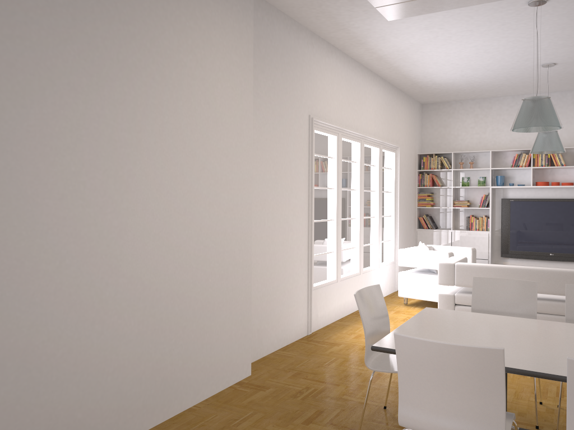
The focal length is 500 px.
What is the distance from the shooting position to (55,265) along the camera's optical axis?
271 centimetres

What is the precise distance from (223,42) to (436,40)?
10.4 feet

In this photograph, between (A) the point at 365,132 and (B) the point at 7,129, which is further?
(A) the point at 365,132

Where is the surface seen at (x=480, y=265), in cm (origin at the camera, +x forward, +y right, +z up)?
(545, 213, -67)

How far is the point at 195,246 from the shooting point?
12.2 feet

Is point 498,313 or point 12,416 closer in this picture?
point 12,416

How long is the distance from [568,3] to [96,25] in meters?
4.44

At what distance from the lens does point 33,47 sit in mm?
2591

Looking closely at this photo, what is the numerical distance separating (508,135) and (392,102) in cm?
252

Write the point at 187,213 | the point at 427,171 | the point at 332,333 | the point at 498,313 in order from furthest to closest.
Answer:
the point at 427,171 → the point at 332,333 → the point at 498,313 → the point at 187,213

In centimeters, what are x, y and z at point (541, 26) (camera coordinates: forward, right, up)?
(551, 282, 198)

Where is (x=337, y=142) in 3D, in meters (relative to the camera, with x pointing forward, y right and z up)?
(6.38, 0.64, 0.80)

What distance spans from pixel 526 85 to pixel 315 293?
17.5 ft

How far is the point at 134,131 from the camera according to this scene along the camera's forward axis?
10.5 ft

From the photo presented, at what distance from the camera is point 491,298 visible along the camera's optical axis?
3.97 meters

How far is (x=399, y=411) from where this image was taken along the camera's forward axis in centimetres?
237

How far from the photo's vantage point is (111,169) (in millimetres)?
3035

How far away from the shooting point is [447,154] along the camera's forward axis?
9.62 m

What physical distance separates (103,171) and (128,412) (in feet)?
5.05

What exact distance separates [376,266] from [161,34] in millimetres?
5307

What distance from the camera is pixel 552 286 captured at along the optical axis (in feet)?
16.7

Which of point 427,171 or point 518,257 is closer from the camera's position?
point 518,257

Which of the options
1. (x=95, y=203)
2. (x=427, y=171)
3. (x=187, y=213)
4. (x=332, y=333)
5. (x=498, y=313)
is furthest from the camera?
(x=427, y=171)
